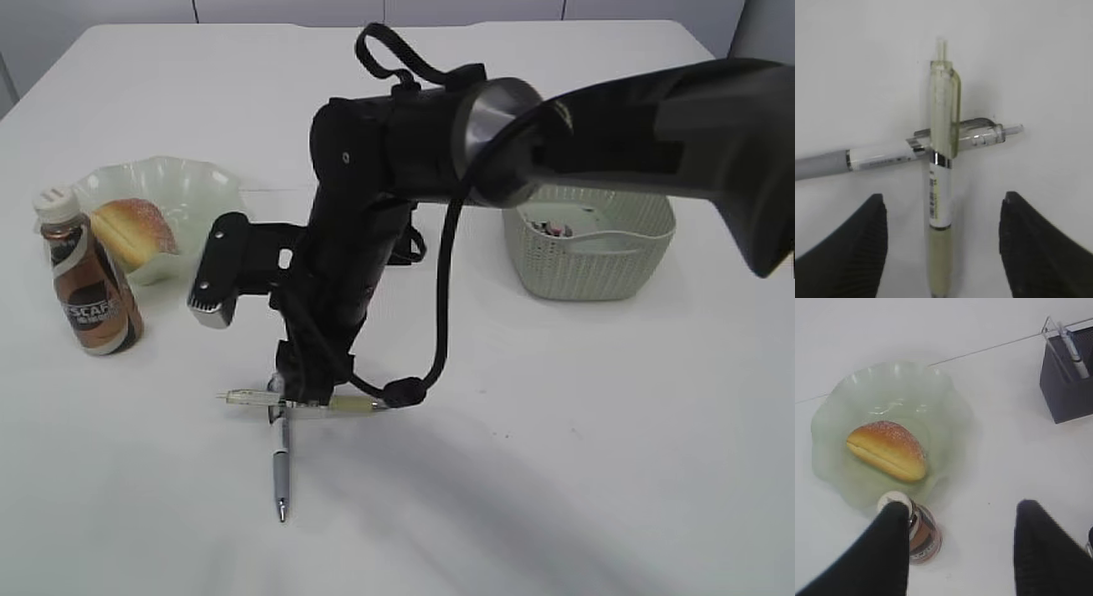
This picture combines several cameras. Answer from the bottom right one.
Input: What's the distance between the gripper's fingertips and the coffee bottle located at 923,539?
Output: 0.357 m
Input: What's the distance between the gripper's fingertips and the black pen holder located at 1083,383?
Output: 0.438 m
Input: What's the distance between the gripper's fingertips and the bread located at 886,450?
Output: 0.437 m
